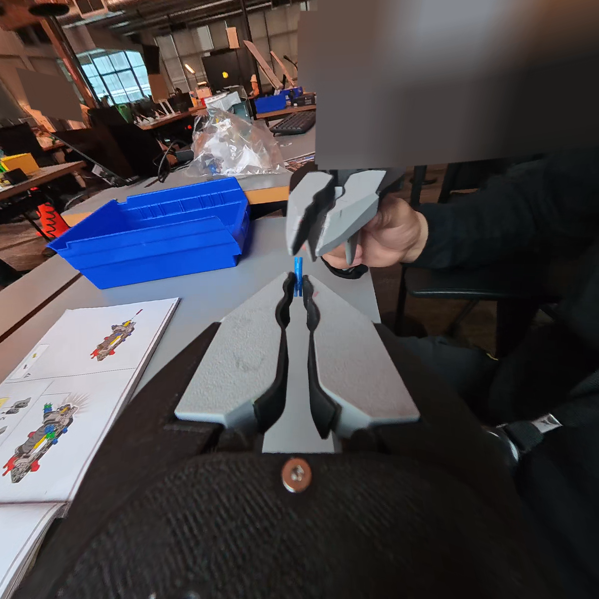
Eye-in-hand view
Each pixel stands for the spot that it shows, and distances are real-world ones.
The spot at (370, 326) to the spot at (60, 53), how far?
about 8.036 m
distance the spot at (105, 334) and the spot at (565, 256)
about 0.646 m
How far are the spot at (169, 204) and the spot at (80, 411) from each other?
about 0.445 m
What's the range from the camera to the spot at (60, 53)?
about 4.771 m
Depth check: which is nearer the camera, the spot at (565, 256) or the spot at (163, 206)?
the spot at (565, 256)
Checking: how far is the spot at (80, 411) from my camera right now?
about 0.273 m
Farther one, the spot at (105, 334) or the spot at (169, 204)?
the spot at (169, 204)
Taking 0.045 m as the threshold, is the spot at (370, 326) beyond it from the camera?
yes
